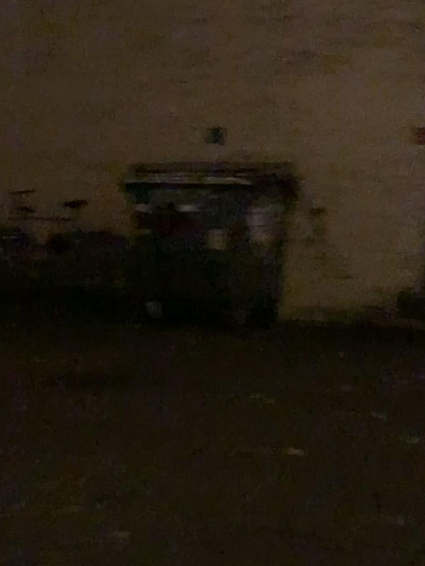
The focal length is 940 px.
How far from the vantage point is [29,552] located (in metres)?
3.34

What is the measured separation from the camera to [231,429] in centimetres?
489

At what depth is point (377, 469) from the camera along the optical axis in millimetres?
4374

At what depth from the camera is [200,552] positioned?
11.2 feet

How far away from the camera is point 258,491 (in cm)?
409

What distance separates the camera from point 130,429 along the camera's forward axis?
4.85 m
